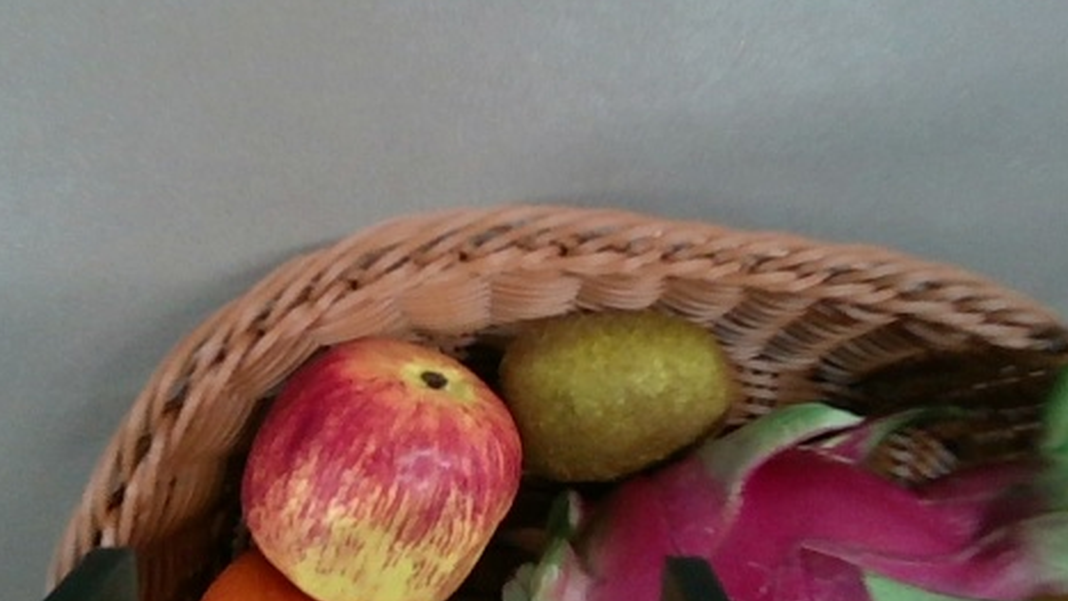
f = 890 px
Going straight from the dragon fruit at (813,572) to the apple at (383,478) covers 0.10 metres.
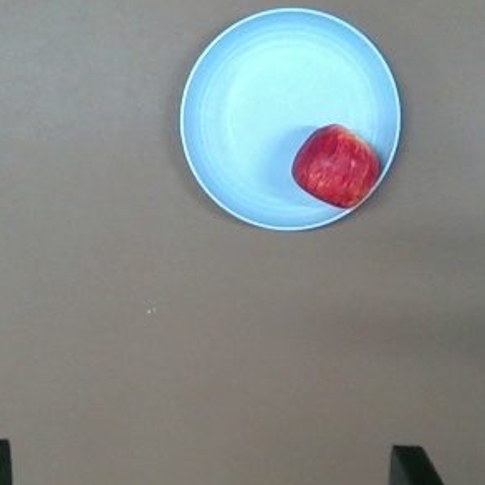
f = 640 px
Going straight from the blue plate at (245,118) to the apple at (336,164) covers 0.10 metres.
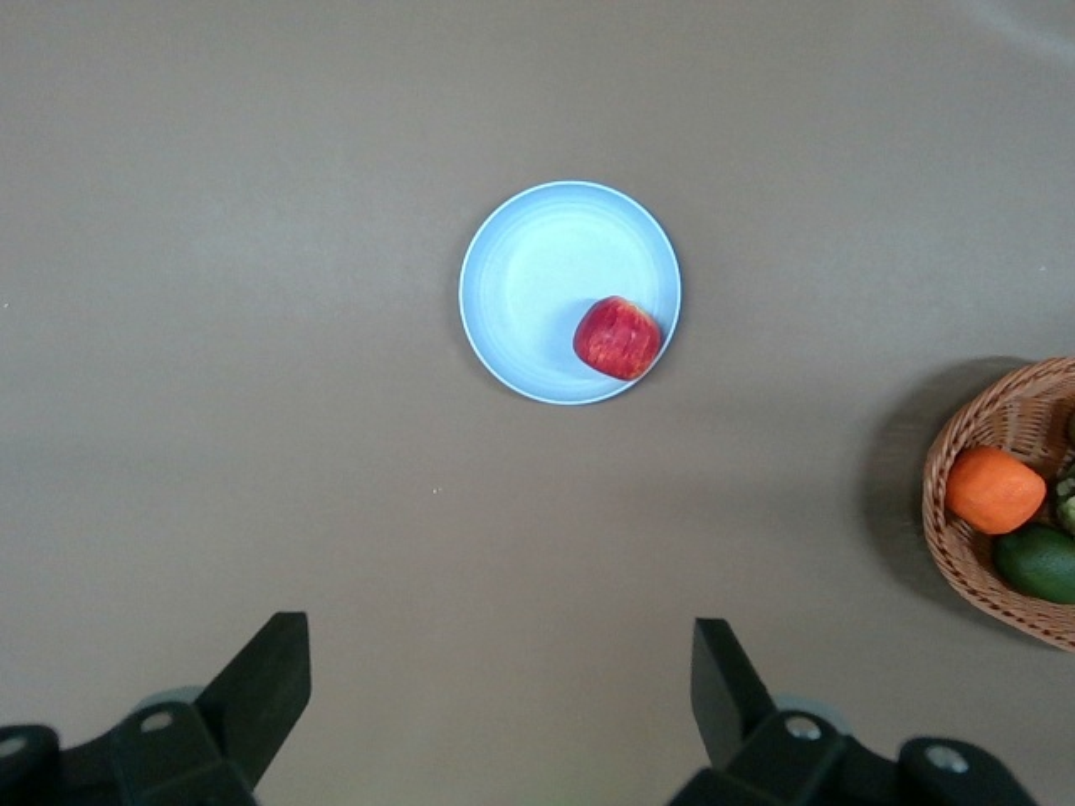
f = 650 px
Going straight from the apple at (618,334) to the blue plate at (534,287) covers 0.10 metres.
